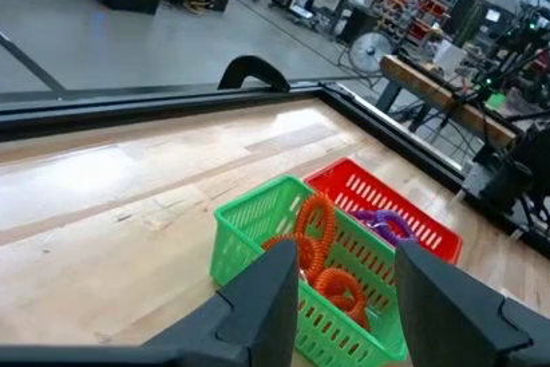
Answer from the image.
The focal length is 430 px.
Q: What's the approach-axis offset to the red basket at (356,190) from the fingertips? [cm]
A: About 33.8 centimeters, forward only.
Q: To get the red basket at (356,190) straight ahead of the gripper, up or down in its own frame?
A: The gripper should go down.
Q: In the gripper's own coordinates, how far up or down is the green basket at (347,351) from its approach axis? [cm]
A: It's 13.3 centimeters down in the gripper's frame.
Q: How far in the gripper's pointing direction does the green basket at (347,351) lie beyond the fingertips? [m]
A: Still 0.122 meters.
